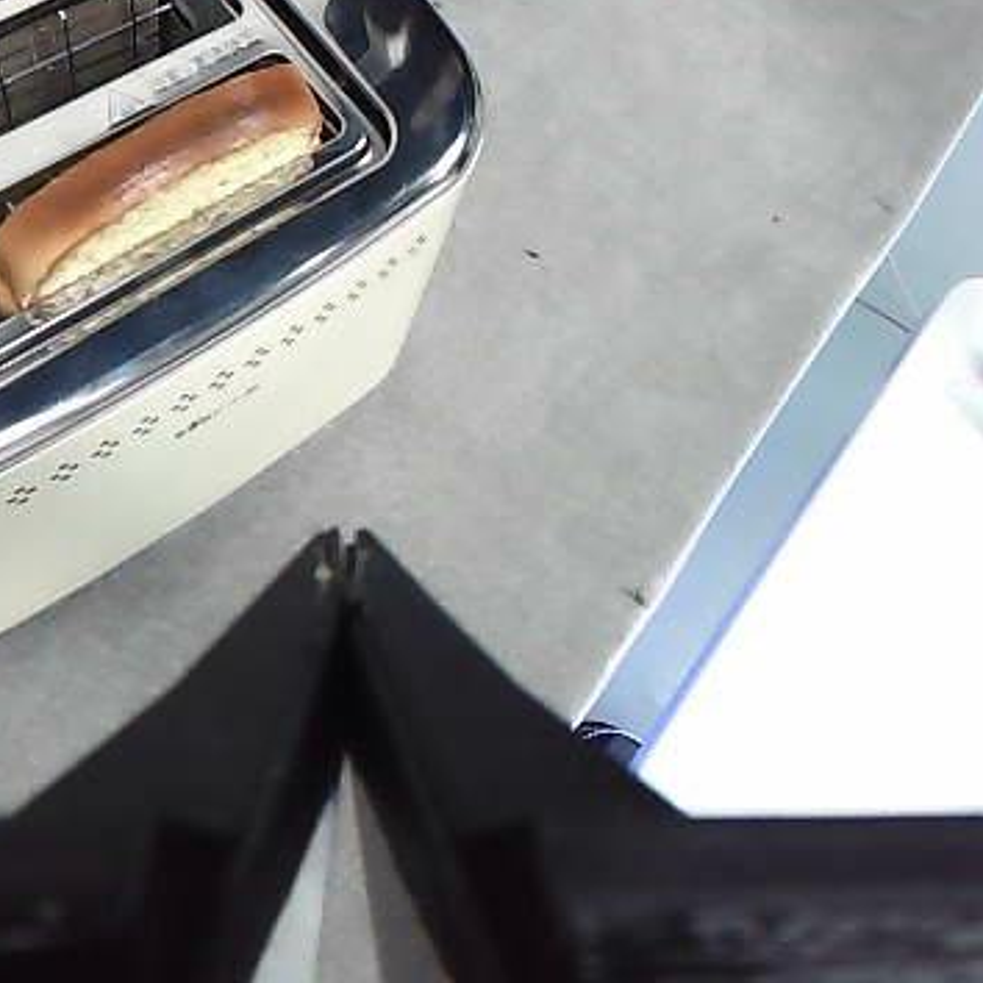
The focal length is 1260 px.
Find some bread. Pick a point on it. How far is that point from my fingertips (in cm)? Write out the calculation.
Where the fingertips would meet: pixel (353, 621), depth ≈ 12.3 cm
Bread: pixel (240, 137), depth ≈ 33.9 cm
Forward = object depth - fingertip depth = 33.9 - 12.3 = 21.6 cm
Right of the fingertips ≈ -2.9 cm
Down from the fingertips ≈ -7.8 cm
Straight-line distance = sqrt(forward^2 + right^2 + down^2) = sqrt(21.6^2 + (-2.9)^2 + (-7.8)^2) = 23.1 cm
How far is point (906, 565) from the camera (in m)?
0.547
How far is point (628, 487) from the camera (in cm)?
53.7
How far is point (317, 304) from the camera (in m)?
0.383
